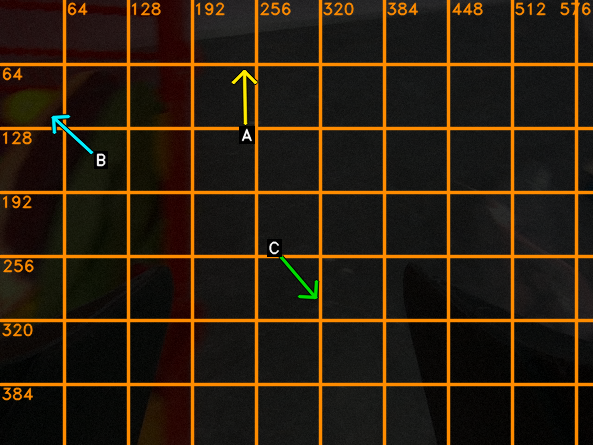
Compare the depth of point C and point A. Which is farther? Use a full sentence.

Of the pair point C and point A, the one farther out is point A.

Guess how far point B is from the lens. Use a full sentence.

Point B appears at a camera distance of 0.350 metres.

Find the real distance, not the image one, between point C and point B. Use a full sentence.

Taking depth into account, point C and point B are 0.316 metres apart.

